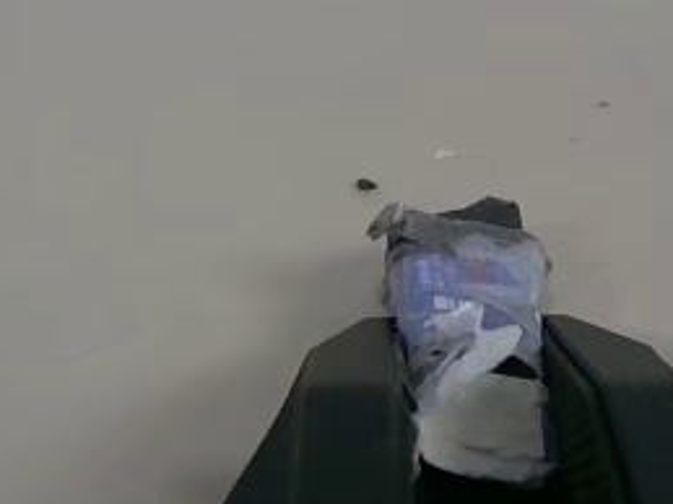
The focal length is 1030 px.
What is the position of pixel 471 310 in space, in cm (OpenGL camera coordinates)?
(1.3, -0.5, -9.5)

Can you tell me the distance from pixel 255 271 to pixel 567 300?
3.6 centimetres

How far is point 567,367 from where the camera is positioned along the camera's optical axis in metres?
0.084

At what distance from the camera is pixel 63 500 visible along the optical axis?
0.098 metres

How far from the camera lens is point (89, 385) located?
4.23 inches

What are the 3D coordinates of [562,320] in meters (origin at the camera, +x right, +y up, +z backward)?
(0.022, -0.007, -0.097)

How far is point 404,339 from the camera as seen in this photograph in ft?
0.305

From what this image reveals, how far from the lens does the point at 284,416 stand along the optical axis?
0.251ft

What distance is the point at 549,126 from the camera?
13.6 centimetres

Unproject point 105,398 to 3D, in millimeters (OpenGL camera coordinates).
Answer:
(-23, -15, -106)

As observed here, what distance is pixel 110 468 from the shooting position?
3.93 inches

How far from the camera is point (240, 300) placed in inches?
4.53

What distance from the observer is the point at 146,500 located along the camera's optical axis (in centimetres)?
9.7
